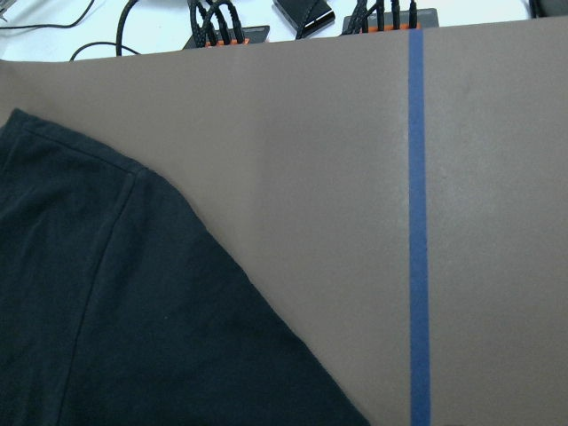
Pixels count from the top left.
How far apart are the surface at (322, 339) and the surface at (329, 66) in real space, point to point?

~19.7 centimetres.

how far away is the surface at (319, 107) from the camera in this shot

~29.6 centimetres.

Can you tell how far the surface at (492, 240) is from the camera?

~23.7 centimetres.

How far off is the surface at (118, 195) from the surface at (492, 240)?

~24.9 centimetres.

How far from the camera would you say the surface at (322, 339) is?

~23.6 centimetres.

Is the surface at (280, 392) at a shallower depth than the surface at (329, 66)?

Yes.

